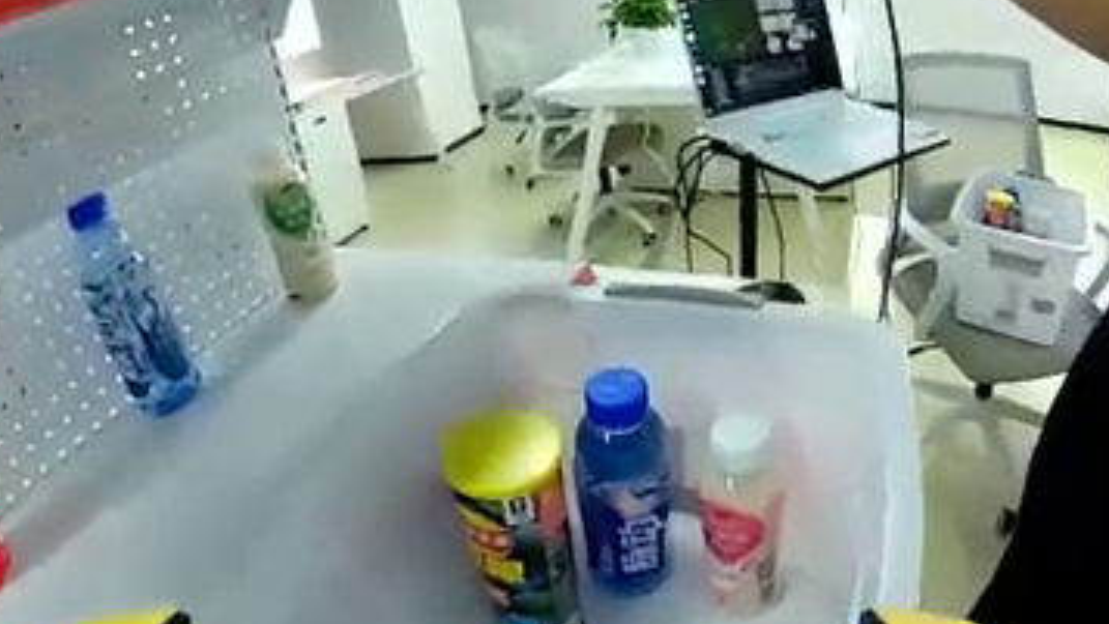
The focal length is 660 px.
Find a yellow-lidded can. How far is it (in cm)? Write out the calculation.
Pixel: (511, 535)
Opposite edges: (470, 542), (569, 529)
Size in pixels = sqrt((569 - 470)^2 + (542 - 529)^2) = 100 px
Real size ≈ 6.0 cm
Distance = focal length * real size / size in pixels = 660 * 6.0 / 100 = 39.6 cm
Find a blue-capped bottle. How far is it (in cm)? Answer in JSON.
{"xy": [622, 479], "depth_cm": 41.0}
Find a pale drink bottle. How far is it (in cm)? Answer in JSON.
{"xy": [296, 228], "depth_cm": 65.5}
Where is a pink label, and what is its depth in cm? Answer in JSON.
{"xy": [740, 510], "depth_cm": 38.9}
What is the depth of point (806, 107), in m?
0.990
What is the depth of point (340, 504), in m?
0.358
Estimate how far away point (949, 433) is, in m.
1.448
